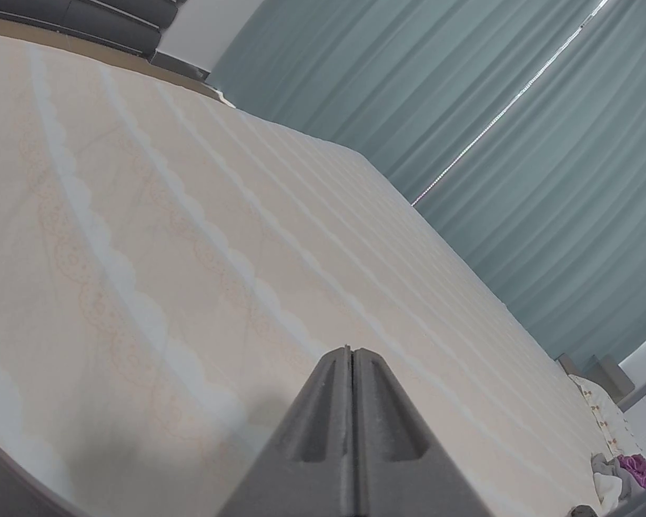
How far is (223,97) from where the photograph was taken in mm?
1645

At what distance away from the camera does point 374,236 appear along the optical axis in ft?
1.440

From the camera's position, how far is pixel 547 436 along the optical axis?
0.332m

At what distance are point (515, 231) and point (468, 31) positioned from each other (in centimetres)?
110.3

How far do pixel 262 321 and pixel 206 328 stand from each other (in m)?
0.039

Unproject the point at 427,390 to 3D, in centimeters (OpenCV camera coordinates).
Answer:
(9.4, 12.6, 23.4)

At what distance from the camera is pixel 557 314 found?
122.1cm

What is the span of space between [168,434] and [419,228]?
0.782 m

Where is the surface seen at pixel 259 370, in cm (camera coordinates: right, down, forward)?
(-3.6, 6.2, 14.8)

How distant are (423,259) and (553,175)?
1124mm

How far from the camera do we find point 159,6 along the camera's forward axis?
96.6cm

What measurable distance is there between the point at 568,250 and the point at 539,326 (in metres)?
0.471

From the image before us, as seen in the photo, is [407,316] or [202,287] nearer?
[202,287]

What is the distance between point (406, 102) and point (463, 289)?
1.087 metres

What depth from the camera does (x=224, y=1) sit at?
1.186 m

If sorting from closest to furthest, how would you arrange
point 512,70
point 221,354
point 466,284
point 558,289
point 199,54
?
1. point 221,354
2. point 466,284
3. point 512,70
4. point 558,289
5. point 199,54

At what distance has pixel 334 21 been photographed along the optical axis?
1.234 meters

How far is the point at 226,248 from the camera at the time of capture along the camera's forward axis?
0.195 metres

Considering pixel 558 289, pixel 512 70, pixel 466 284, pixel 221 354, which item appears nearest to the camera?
pixel 221 354

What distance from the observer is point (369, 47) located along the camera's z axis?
122.0 centimetres

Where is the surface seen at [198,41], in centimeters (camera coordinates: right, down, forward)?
(-85.1, -134.6, 134.9)

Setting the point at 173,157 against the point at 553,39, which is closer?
the point at 173,157
